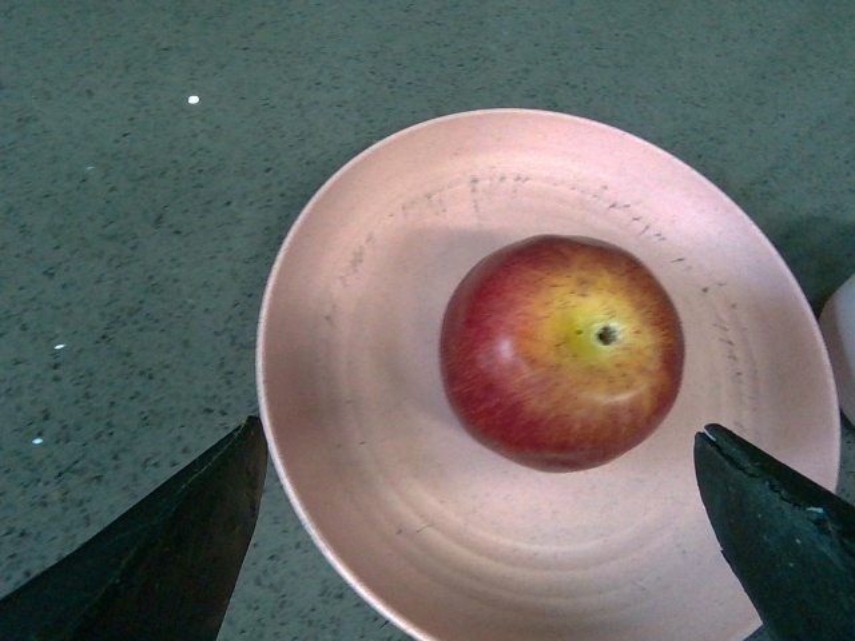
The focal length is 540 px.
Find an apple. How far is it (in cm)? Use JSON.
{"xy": [563, 347], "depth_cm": 15.0}
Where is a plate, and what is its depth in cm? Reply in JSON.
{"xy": [473, 546], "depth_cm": 18.8}
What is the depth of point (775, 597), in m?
0.081
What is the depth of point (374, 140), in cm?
26.1
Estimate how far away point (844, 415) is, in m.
0.239
